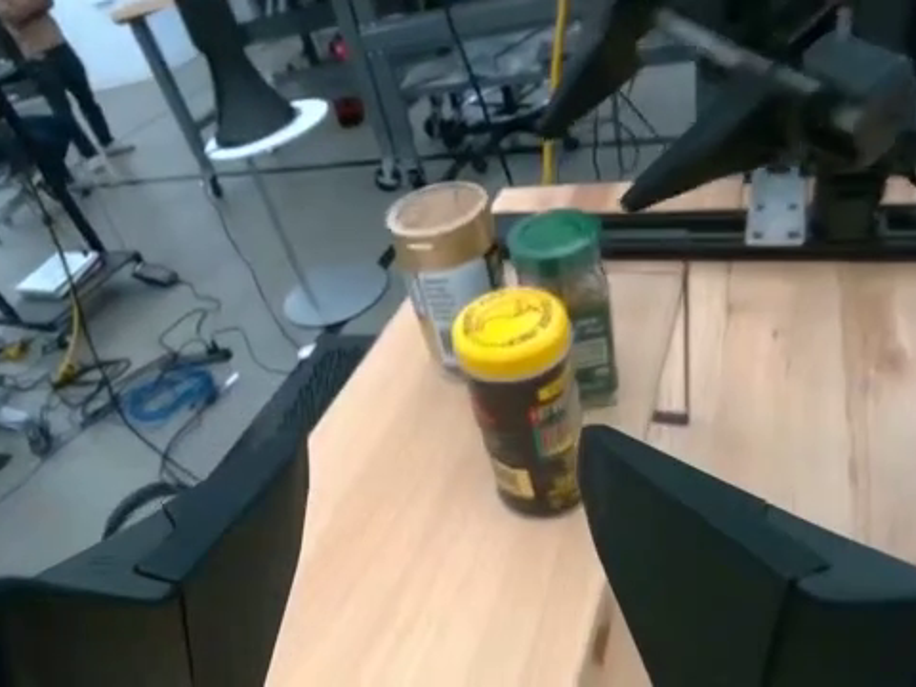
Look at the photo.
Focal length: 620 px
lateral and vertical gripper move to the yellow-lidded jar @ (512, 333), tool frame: right 36 mm / down 23 mm
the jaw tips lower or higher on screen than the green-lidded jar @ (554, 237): lower
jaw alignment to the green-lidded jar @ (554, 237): right 65 mm / up 4 mm
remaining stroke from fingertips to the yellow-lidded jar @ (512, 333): 139 mm
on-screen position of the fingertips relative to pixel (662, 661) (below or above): above
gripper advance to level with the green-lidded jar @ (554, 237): 202 mm
